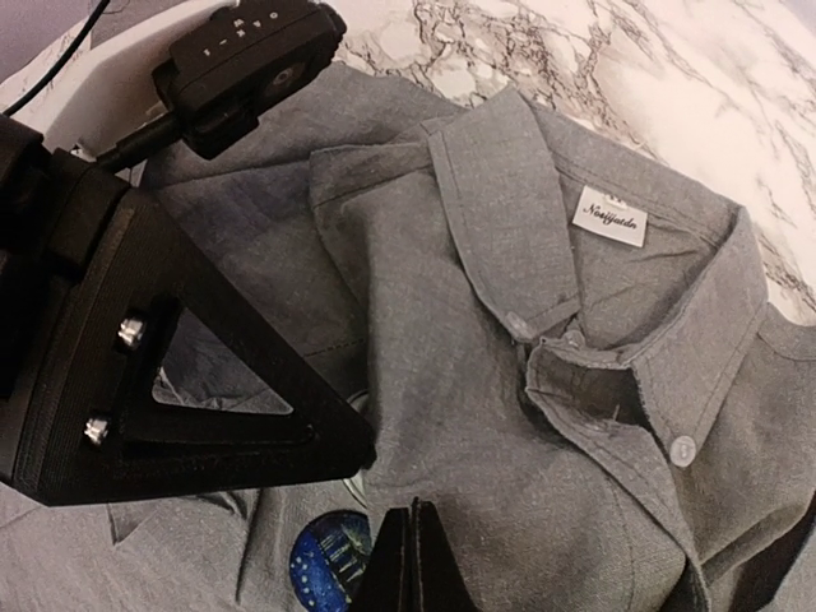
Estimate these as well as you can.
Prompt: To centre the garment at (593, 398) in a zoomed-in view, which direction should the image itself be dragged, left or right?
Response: Left

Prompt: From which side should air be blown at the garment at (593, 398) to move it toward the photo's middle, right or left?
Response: Right

